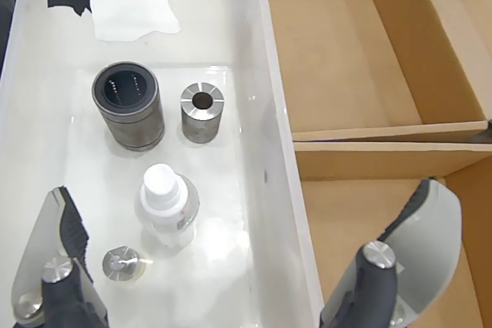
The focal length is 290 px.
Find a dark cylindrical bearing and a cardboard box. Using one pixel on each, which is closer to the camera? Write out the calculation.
Dark cylindrical bearing: at (126, 92), depth ≈ 25.9 cm
Cardboard box: at (391, 32), depth ≈ 37.0 cm
Depths: 25.9 < 37.0
Closer to the camera: dark cylindrical bearing
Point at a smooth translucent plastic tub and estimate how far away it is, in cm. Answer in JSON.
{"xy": [242, 291], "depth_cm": 25.5}
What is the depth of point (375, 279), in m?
0.077
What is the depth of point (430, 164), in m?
0.275
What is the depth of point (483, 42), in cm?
42.8
